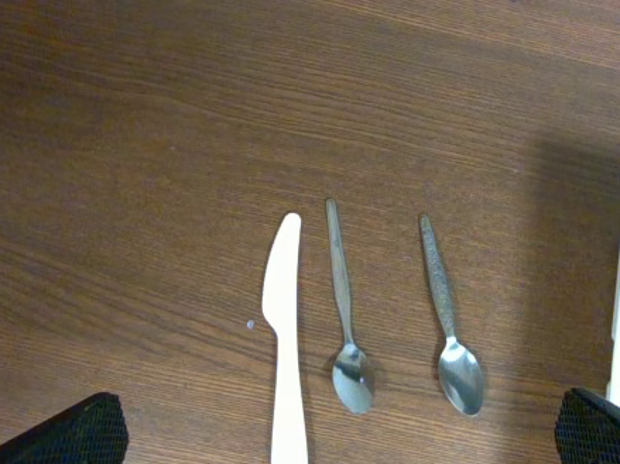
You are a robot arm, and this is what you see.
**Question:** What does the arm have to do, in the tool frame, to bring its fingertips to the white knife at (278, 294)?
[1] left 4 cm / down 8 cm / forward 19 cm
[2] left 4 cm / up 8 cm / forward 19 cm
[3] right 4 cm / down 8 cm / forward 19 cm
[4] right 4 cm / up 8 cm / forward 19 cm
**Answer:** 1

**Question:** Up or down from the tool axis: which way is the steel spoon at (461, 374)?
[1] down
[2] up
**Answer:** 1

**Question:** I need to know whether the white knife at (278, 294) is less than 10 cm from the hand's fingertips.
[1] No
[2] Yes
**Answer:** 1

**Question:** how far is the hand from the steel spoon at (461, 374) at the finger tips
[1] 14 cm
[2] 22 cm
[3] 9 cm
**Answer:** 2

